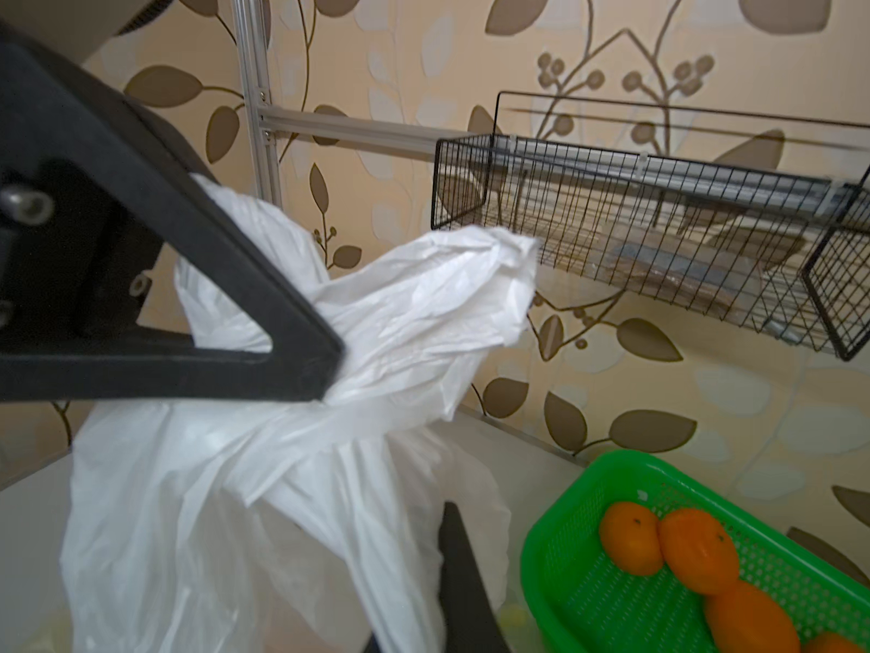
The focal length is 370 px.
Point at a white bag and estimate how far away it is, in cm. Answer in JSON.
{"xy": [188, 563], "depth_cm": 8.9}
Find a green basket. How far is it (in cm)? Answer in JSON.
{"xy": [598, 608], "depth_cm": 40.8}
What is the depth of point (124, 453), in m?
0.10
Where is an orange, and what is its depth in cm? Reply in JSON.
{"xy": [700, 552], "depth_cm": 38.5}
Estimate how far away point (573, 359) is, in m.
0.56
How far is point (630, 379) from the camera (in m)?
0.53
